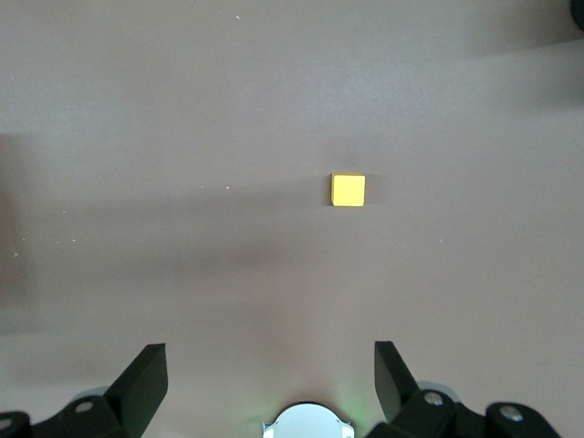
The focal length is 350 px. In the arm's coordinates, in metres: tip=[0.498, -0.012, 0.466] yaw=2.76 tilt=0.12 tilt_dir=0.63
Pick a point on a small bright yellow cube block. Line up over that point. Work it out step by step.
Small bright yellow cube block: at (348, 193)
Where the gripper would land: (302, 195)
Error right in the image ≈ 0.074 m
Error up in the image ≈ 0.010 m
Image right, in the arm's axes = (cos(yaw), sin(yaw)) = (cos(2.76), sin(2.76)) = (-0.928, 0.372)
Image up, in the arm's axes = (-sin(yaw), cos(yaw)) = (-0.372, -0.928)
Move = error right × image right + error up × image up = 0.074 × (-0.928, 0.372) + 0.010 × (-0.372, -0.928) = (-0.072, 0.018) m
Target = tip + move = (0.498, -0.012) + (-0.072, 0.018) = (0.426, 0.006) m
Length of the move = √((-0.072)² + 0.018²) = 0.074 m
Lined up already (within 0.02 m)? 0.074 ≥ 0.02, so no
